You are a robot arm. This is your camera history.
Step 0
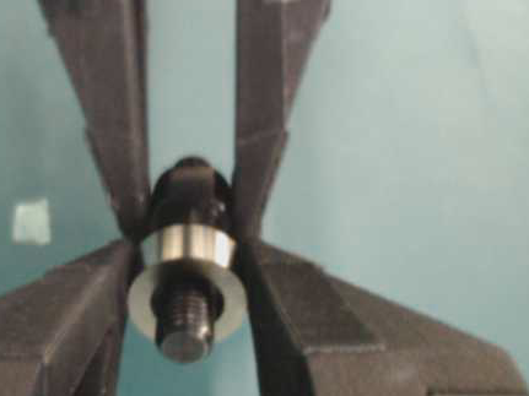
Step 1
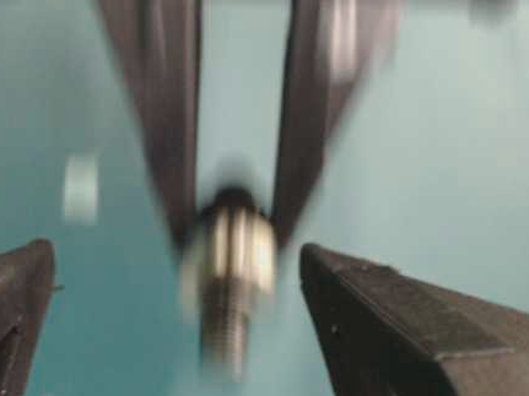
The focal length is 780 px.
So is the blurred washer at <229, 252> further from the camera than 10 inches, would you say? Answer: Nope.
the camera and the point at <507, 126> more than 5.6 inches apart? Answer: Yep.
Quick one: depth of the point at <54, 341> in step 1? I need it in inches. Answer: 8.8
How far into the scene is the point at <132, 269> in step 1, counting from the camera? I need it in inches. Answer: 9.4
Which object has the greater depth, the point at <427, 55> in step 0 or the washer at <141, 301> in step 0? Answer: point at <427, 55> in step 0
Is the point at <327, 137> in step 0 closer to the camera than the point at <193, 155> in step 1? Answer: Nope.
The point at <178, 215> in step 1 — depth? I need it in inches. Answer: 7.1
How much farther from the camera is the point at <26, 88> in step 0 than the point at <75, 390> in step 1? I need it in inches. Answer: 1.7
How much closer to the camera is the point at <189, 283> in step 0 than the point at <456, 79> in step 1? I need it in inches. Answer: 6.5
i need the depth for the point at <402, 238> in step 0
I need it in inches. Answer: 10.0
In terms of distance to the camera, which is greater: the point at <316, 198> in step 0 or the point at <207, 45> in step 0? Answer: point at <207, 45> in step 0
